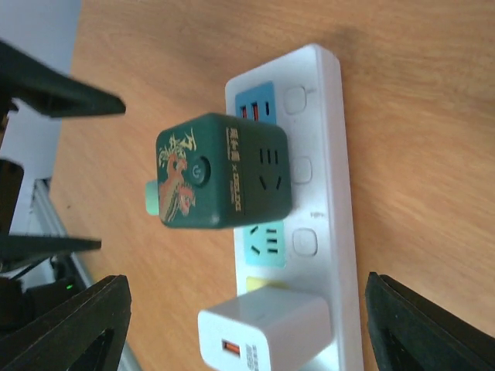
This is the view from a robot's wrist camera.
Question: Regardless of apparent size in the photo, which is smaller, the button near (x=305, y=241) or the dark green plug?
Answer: the button

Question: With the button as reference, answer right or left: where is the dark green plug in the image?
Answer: left

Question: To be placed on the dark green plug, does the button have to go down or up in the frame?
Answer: up

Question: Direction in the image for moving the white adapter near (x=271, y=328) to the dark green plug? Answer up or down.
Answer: up

